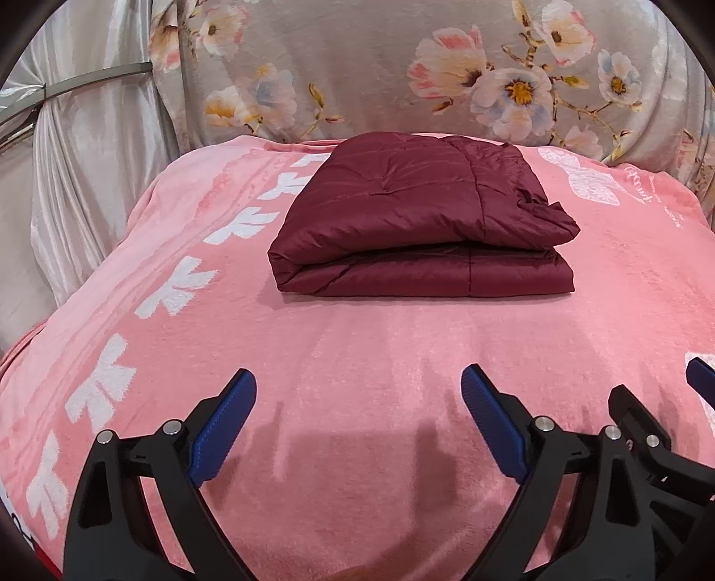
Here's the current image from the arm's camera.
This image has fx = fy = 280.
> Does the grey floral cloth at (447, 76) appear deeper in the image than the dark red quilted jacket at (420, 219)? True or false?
True.
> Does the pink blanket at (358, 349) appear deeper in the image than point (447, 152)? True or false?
False.
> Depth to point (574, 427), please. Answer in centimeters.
10
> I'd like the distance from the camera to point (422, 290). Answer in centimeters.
20
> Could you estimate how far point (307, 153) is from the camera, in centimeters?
62
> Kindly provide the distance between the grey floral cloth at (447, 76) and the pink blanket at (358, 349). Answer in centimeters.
59
